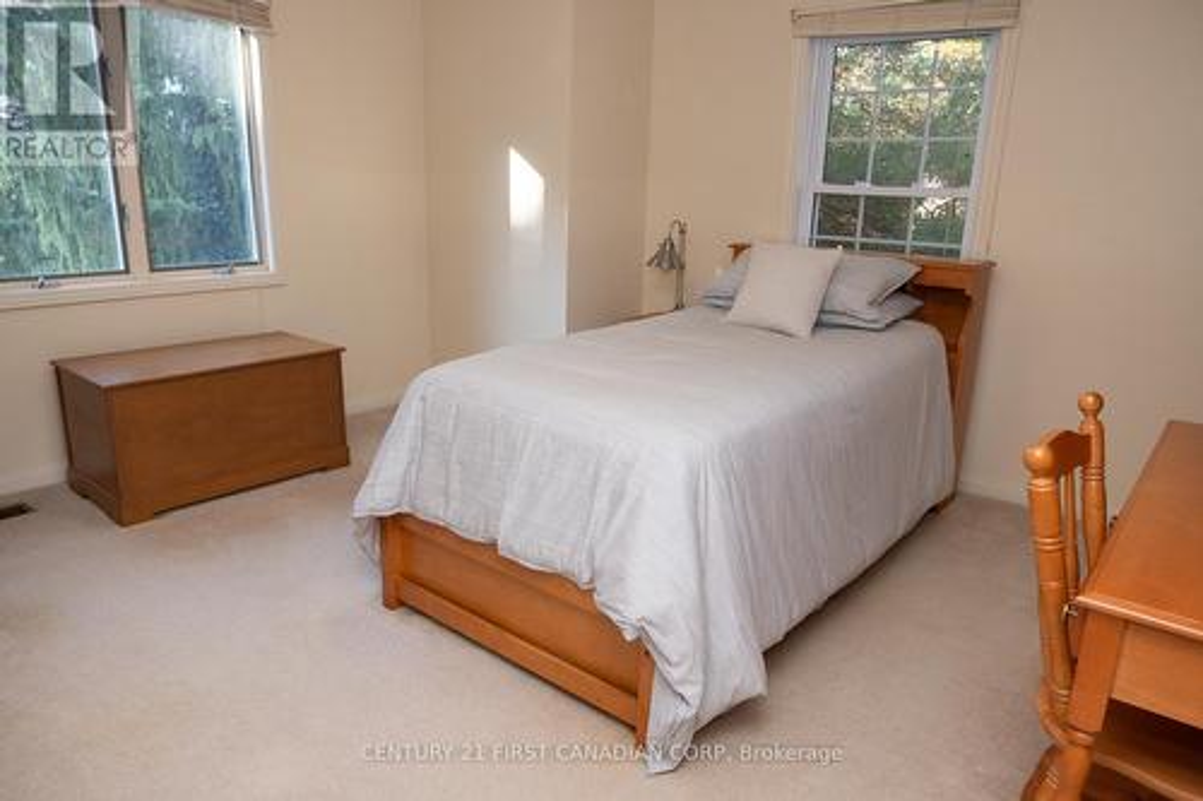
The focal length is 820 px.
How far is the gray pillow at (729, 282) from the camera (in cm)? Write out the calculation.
Endpoints: (749, 248), (716, 307)
Real span ≈ 29.2 cm
Apparent span = sqrt((749 - 716)^2 + (307 - 248)^2) = 68 px
Depth = focal length * real span / apparent span = 820 * 29.2 / 68 = 352.1 cm
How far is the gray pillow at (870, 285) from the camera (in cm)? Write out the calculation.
Endpoints: (834, 270), (919, 270)
Real span ≈ 33.1 cm
Apparent span = 919 - 834 = 85 px
Depth = focal length * real span / apparent span = 820 * 33.1 / 85 = 319.3 cm
